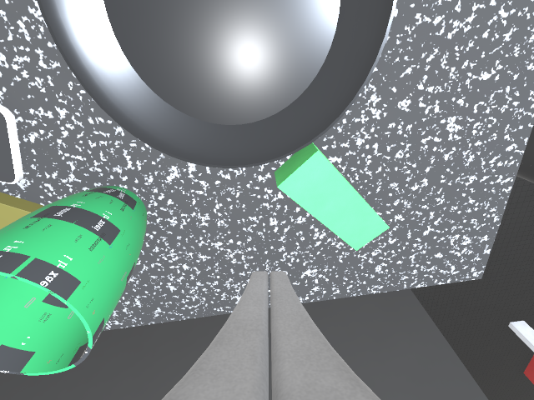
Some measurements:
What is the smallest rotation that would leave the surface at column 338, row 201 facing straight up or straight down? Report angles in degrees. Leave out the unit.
14
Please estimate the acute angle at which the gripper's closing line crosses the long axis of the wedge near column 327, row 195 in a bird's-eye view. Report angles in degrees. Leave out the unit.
46
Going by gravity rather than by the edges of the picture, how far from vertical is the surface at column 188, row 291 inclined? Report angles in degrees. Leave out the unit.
90
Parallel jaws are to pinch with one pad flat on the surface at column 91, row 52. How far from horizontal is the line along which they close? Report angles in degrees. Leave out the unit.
59
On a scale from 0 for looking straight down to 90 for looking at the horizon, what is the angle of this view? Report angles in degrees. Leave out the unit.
28
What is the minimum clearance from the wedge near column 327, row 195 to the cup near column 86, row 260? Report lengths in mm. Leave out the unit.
125
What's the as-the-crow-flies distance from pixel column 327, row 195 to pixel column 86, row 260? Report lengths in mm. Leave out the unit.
190
